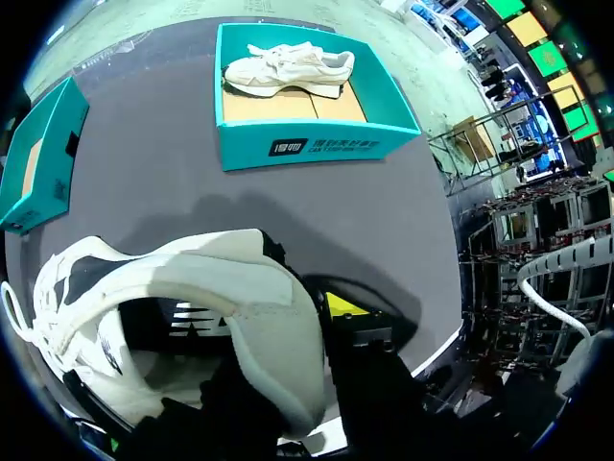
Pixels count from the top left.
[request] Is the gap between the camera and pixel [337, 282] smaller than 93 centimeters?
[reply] Yes
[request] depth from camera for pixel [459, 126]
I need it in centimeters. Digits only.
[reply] 202.4
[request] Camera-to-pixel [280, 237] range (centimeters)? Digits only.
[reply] 35.4
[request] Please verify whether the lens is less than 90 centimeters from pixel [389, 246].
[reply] Yes
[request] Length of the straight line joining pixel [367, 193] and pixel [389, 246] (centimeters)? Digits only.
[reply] 13.0
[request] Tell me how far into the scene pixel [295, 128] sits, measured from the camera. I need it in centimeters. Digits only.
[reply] 25.6
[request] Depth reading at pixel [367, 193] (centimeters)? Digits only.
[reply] 43.7
